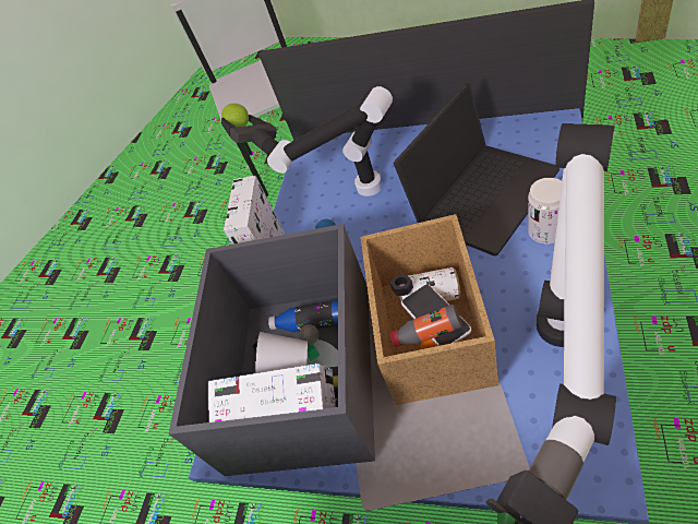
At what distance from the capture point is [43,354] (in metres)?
2.416

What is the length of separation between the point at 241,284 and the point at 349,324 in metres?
0.349

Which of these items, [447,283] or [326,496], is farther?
[326,496]

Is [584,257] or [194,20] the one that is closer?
[584,257]

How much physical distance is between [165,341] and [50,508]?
71.3 centimetres

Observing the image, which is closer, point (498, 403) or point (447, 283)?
point (498, 403)

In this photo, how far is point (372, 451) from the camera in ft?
3.228

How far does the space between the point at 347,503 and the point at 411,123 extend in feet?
3.873

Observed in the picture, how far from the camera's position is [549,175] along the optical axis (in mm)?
1310

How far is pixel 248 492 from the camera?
1.791 m

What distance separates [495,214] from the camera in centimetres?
127.5

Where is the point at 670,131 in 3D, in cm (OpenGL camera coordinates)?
(137.8, 55.9, -231.3)

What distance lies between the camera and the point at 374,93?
1.195 metres

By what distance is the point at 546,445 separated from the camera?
0.749 metres

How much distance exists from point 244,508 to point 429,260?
1122 mm

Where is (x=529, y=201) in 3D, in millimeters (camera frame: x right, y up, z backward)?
(382, 128, -1140)

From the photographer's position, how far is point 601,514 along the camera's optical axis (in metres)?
0.856
